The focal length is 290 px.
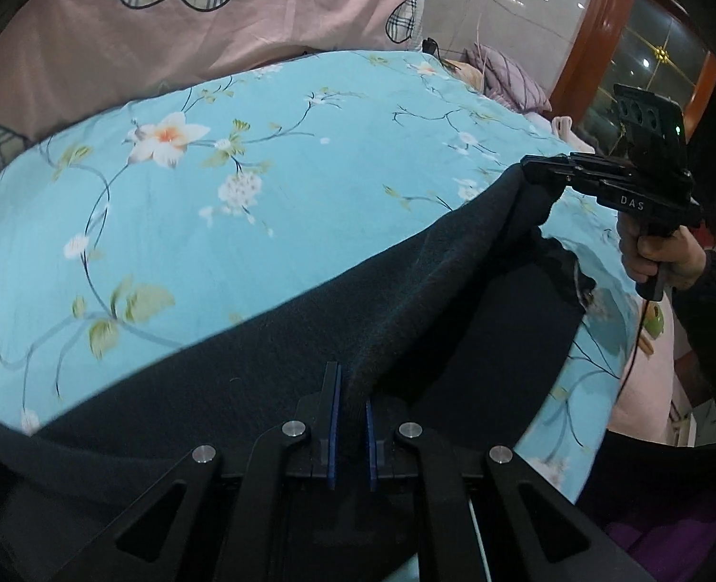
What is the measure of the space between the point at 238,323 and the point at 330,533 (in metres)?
0.136

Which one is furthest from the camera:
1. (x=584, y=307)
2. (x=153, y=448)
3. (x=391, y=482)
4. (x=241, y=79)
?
(x=241, y=79)

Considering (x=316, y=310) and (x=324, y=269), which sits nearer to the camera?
(x=316, y=310)

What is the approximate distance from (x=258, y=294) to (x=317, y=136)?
200 millimetres

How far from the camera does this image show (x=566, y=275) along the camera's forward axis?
23.0 centimetres

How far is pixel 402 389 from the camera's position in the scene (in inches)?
6.34

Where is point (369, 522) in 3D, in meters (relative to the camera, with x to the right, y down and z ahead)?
(0.007, 0.119, 0.116)

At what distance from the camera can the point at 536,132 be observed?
1.440 feet

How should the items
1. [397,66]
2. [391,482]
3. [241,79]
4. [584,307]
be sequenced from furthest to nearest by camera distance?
[397,66], [241,79], [584,307], [391,482]

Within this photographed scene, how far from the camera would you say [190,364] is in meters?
0.152

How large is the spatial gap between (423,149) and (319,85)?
0.669ft

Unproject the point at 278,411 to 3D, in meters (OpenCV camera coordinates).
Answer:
(-0.043, 0.064, 0.143)

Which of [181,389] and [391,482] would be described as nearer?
[391,482]

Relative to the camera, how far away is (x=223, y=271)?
0.200 meters

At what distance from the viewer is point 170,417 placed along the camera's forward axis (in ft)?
0.432

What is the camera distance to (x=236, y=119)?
294mm

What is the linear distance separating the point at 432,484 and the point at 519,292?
0.199 metres

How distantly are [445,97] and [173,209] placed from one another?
1.569 ft

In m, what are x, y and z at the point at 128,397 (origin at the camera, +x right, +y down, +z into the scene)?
(-0.142, 0.066, 0.131)

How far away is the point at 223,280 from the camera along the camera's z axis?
196 mm

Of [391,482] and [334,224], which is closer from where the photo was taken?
[391,482]

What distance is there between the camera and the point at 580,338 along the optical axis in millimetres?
204

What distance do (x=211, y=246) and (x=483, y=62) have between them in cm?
154.4
